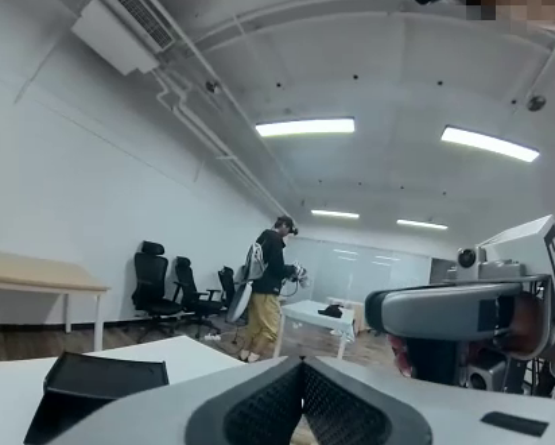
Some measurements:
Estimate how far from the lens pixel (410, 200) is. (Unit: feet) 14.8 ft
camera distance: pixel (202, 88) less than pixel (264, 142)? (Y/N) Y
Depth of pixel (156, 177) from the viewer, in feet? 8.4 ft
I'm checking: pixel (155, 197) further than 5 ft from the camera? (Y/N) Y
